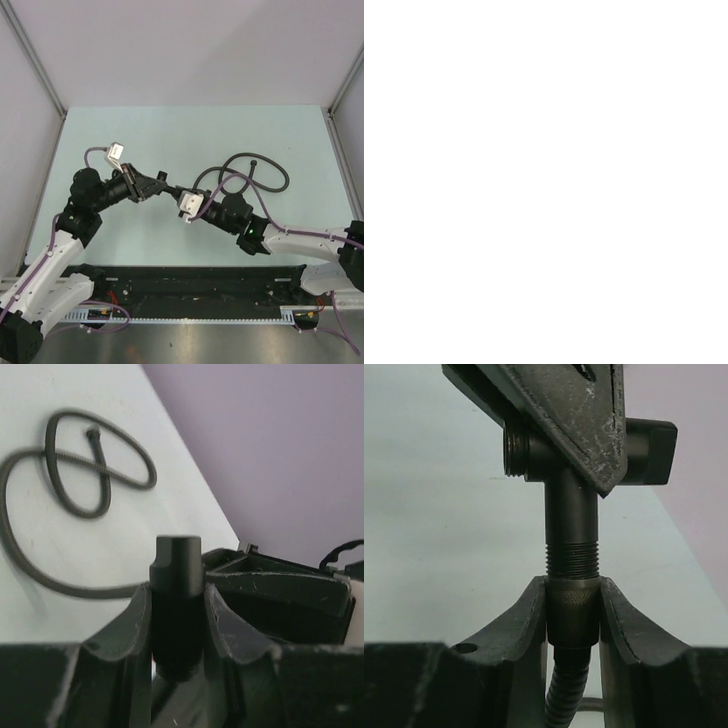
* **gap fingertips the hose @ 560,696:** 4.6 centimeters
* **range to the threaded stem @ 573,555 from gripper tips:** 3.2 centimeters
